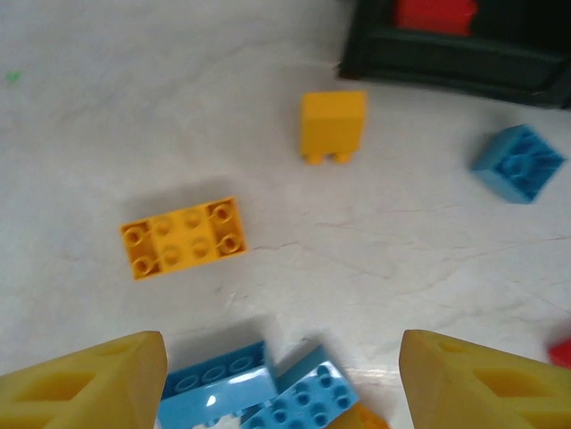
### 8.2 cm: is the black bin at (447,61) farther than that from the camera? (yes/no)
yes

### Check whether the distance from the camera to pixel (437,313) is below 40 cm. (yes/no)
yes

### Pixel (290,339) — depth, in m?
Pixel (290,339) has a depth from the camera of 0.216 m.

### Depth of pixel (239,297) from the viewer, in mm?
Seen from the camera, pixel (239,297) lies at a depth of 212 mm.

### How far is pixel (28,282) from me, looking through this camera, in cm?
The distance between the lens and pixel (28,282) is 20.3 cm.

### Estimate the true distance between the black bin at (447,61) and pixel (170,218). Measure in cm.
The vector from the black bin at (447,61) to pixel (170,218) has a length of 16.0 cm.

